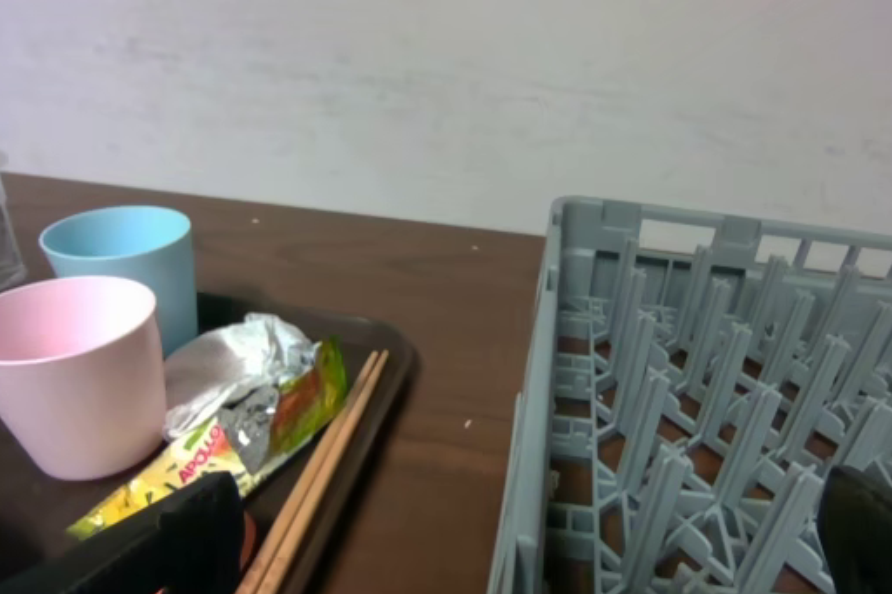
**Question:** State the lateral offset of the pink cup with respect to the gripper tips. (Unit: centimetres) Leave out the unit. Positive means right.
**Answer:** -19.6

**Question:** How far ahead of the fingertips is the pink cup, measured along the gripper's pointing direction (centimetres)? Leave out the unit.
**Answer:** 13.3

